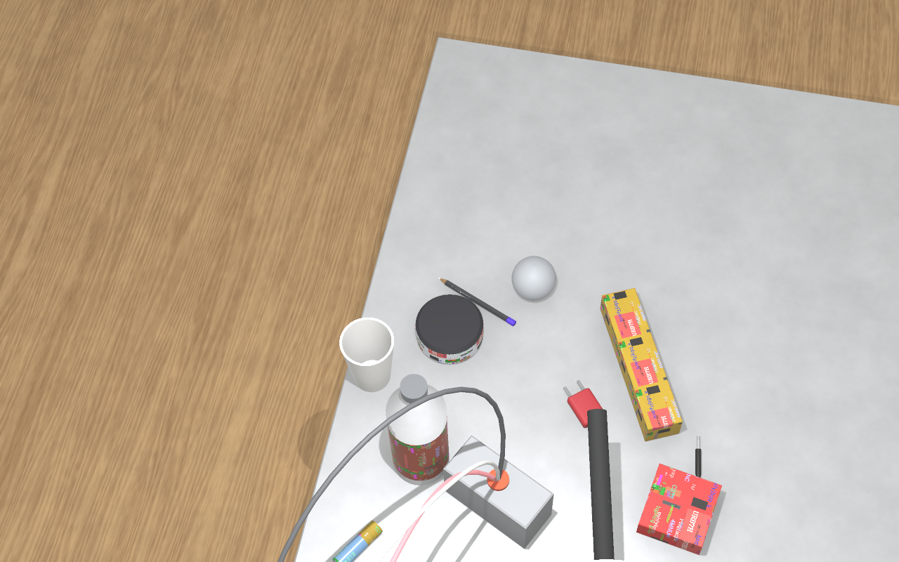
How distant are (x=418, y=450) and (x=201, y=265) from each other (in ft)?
4.008

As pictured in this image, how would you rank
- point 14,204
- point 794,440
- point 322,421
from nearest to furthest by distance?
1. point 794,440
2. point 322,421
3. point 14,204

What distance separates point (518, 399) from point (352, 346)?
0.216 metres

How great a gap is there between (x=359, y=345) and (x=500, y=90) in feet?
1.518

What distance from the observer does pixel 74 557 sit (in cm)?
239.3

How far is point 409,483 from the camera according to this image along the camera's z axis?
5.442 ft

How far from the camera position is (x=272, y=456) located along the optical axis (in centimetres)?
247.9

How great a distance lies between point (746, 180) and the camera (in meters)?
1.866

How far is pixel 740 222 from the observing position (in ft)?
6.014

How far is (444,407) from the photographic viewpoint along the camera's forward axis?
5.087ft

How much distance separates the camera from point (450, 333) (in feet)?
5.643

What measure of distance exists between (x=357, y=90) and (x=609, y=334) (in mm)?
1290

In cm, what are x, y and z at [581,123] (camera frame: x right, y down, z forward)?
(18.3, -21.9, 192.0)

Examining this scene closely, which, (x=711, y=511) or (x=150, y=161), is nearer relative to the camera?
(x=711, y=511)

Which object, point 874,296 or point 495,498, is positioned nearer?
point 495,498

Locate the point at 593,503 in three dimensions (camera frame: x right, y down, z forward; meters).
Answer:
(0.158, 0.243, 1.513)

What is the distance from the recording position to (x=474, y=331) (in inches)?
67.74
